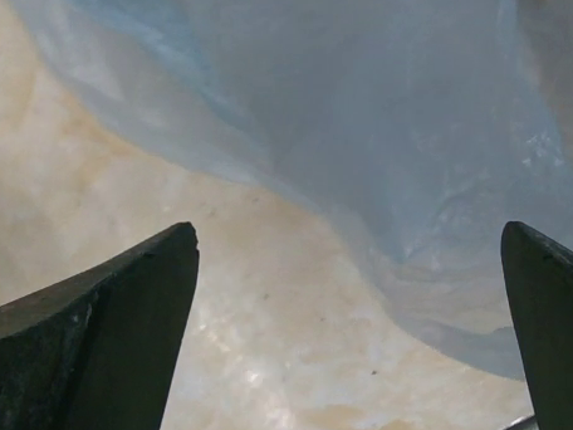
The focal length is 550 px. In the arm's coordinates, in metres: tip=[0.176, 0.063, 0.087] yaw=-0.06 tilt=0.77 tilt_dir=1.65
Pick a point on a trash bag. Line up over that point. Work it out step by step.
Trash bag: pixel (458, 42)
Where the gripper would land: (376, 187)
Gap right in the picture ≈ 0.032 m
Gap up in the picture ≈ 0.059 m
Picture right, in the arm's axes = (cos(yaw), sin(yaw)) = (cos(-0.06), sin(-0.06)) = (0.998, -0.060)
Picture up, in the arm's axes = (-sin(yaw), cos(yaw)) = (0.060, 0.998)
Move = gap right · picture right + gap up · picture up = 0.032 · (0.998, -0.060) + 0.059 · (0.060, 0.998) = (0.035, 0.057) m
Target = tip + move = (0.176, 0.063) + (0.035, 0.057) = (0.211, 0.120) m
Length of the move = √(0.035² + 0.057²) = 0.067 m
Lined up before the move (within 0.02 m)? 0.067 ≥ 0.02, so no
